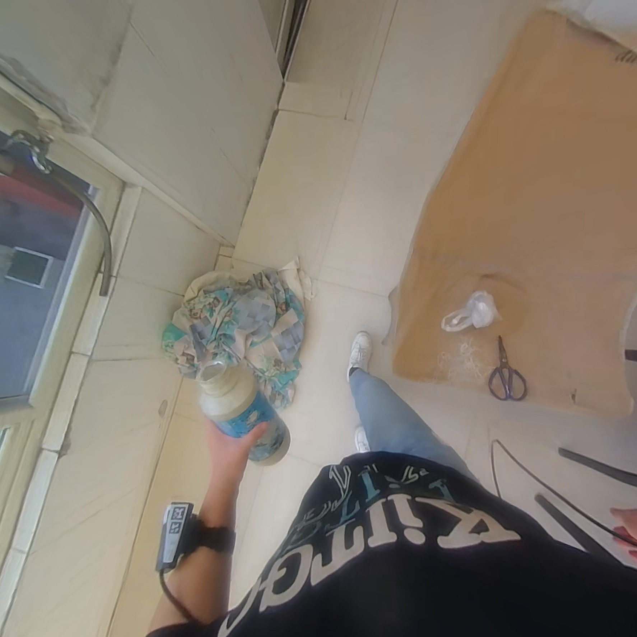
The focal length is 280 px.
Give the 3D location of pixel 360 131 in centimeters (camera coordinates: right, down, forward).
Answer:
(20.4, -90.5, 136.6)

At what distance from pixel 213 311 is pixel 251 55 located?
42.09 inches

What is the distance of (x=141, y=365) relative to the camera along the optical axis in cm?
108.4

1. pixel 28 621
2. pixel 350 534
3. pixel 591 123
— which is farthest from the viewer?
pixel 28 621

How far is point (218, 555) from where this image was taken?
37.7 cm

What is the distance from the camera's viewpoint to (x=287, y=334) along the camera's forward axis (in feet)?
3.949

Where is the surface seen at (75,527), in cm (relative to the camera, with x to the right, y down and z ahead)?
(-81.1, 69.8, 94.2)

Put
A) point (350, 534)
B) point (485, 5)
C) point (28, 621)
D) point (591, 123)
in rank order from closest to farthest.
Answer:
point (350, 534)
point (591, 123)
point (28, 621)
point (485, 5)

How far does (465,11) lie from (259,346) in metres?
1.655

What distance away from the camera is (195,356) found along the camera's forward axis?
3.696 feet

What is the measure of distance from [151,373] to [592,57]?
4.808 feet

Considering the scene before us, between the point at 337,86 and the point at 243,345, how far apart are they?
132.8 centimetres

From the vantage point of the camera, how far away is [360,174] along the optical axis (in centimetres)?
135.7

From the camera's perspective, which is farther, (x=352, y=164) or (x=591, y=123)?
(x=352, y=164)

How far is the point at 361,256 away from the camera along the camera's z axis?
1.331 metres

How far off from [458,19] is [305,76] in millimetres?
703

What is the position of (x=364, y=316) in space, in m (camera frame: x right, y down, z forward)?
(0.221, -0.010, 1.363)

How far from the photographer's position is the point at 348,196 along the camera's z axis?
136.2cm

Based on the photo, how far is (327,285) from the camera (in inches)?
52.49

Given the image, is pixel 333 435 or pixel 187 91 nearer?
pixel 187 91

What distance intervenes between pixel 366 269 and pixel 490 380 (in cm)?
69.4

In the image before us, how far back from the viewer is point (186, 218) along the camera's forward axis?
1.105 meters

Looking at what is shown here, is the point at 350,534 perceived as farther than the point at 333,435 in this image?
No
